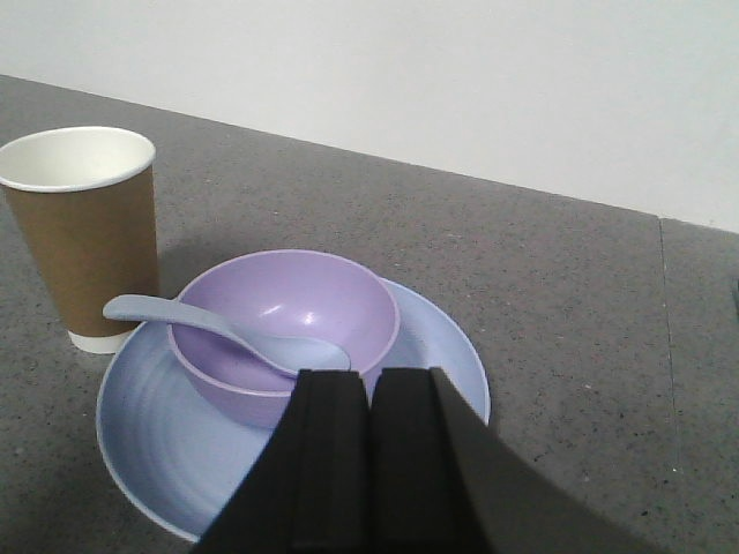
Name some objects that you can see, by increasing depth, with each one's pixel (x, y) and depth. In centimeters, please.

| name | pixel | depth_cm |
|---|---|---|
| light blue plate | [177, 458] | 30.5 |
| brown paper cup | [81, 199] | 30.8 |
| light blue spoon | [288, 354] | 35.9 |
| purple bowl | [336, 299] | 38.5 |

